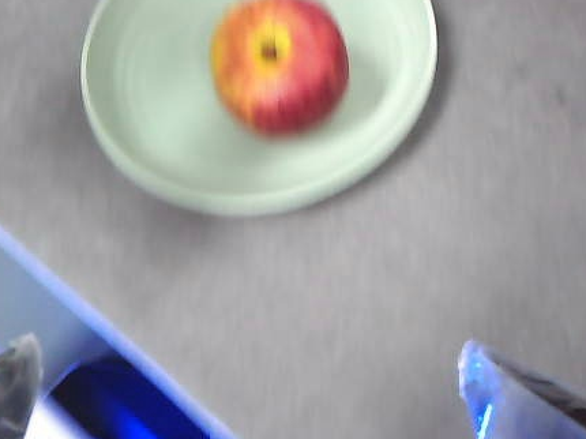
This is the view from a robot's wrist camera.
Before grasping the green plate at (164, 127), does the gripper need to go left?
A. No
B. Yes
B.
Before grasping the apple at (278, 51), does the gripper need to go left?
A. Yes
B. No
B.
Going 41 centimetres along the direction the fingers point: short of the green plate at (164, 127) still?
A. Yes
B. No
B.
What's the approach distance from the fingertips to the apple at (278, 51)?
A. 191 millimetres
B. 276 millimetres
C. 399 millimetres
A.
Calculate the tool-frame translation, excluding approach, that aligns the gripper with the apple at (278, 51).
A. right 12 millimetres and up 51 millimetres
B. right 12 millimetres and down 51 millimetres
A.
